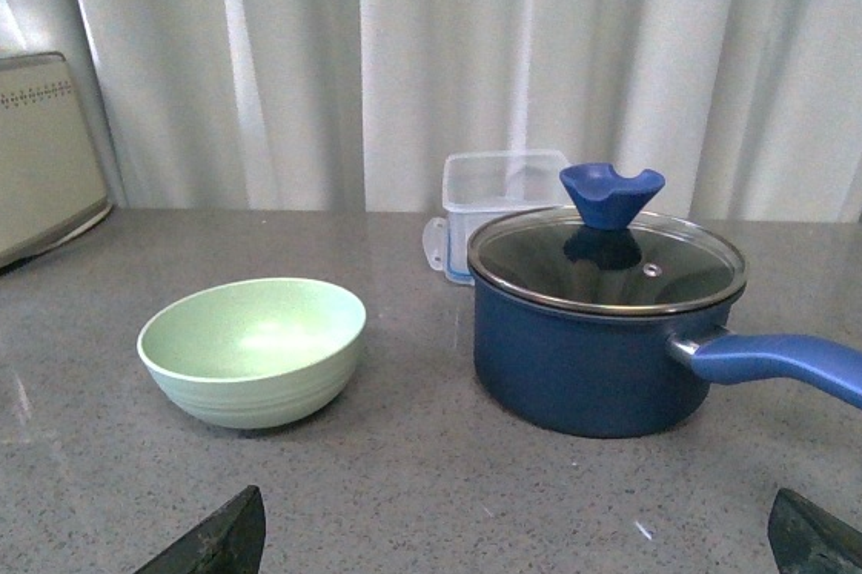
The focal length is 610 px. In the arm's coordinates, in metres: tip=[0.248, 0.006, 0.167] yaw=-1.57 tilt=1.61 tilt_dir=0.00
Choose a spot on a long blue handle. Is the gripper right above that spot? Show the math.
Long blue handle: at (824, 378)
Going straight down, the gripper lands: below the picture
Gap right in the picture ~ 0.148 m
Gap up in the picture ~ 0.150 m
Picture right, in the arm's axes = (cos(yaw), sin(yaw)) = (cos(-1.57), sin(-1.57)) = (0.001, -1.000)
Picture up, in the arm's axes = (-sin(yaw), cos(yaw)) = (1.000, 0.001)
Move = gap right * picture right + gap up * picture up = 0.148 * (0.001, -1.000) + 0.150 * (1.000, 0.001) = (0.150, -0.148) m
Goal = tip + move = (0.248, 0.006) + (0.150, -0.148) = (0.398, -0.142) m
Distance to move = sqrt(0.150**2 + (-0.148)**2) = 0.211 m
Lined up (within 0.02 m)? 0.211 >= 0.02, so no
